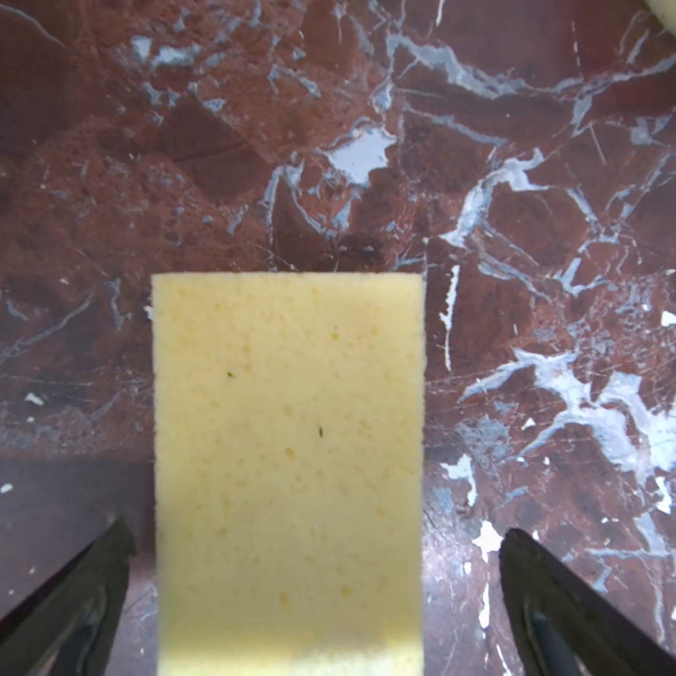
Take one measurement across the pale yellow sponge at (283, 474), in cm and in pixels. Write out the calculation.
Physical size: about 6.7 cm
Edge pixels: (155, 474), (421, 474)
Apparent size = 421 - 155 = 266 px
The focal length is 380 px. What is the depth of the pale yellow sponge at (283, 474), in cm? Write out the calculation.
Depth = focal length * physical size / apparent size = 380 * 6.7 / 266 = 9.6 cm
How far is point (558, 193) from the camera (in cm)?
12.6
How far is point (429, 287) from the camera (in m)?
0.122
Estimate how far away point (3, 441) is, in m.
0.111
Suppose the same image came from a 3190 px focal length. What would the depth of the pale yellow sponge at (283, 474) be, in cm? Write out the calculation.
Depth = focal length * physical size / apparent size = 3190 * 6.7 / 266 = 80.3 cm
